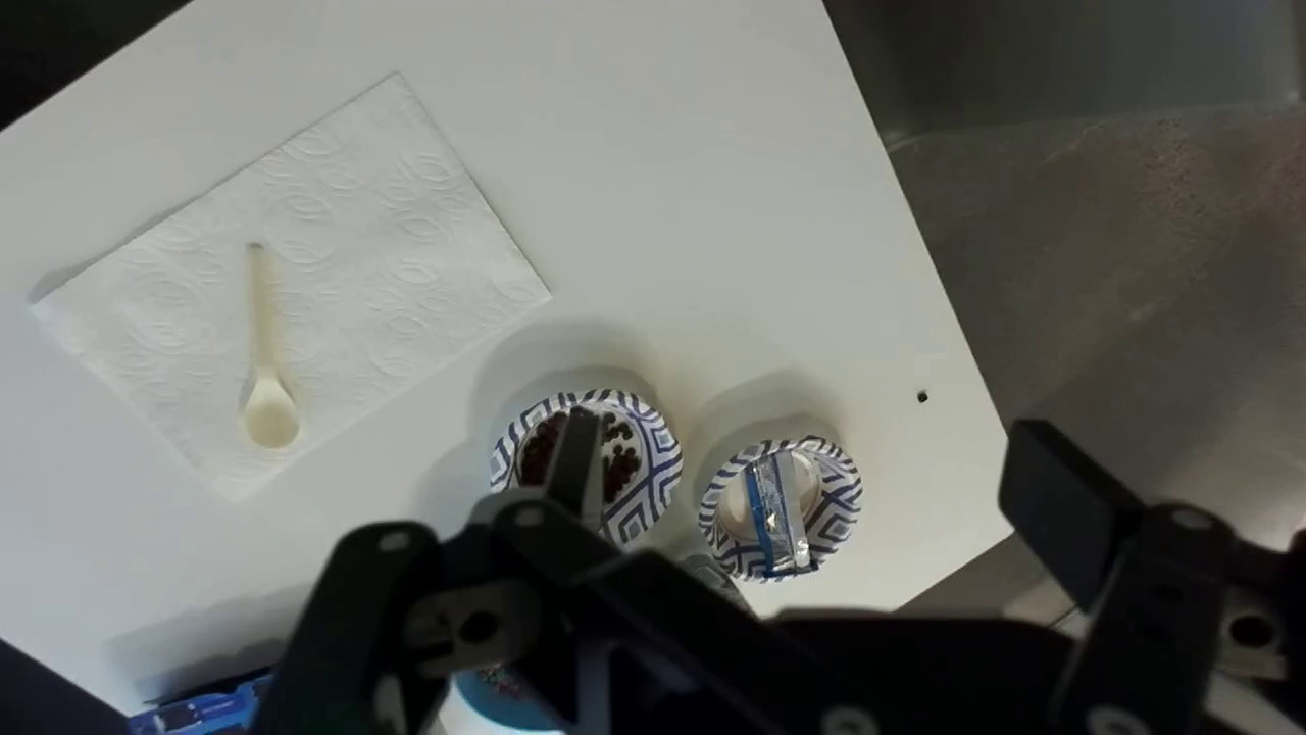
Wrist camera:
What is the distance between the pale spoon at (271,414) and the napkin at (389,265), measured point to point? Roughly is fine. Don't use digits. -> one hundred thirty-nine millimetres
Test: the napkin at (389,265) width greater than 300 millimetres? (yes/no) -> no
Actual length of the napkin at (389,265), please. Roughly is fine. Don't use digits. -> two hundred eighty-two millimetres
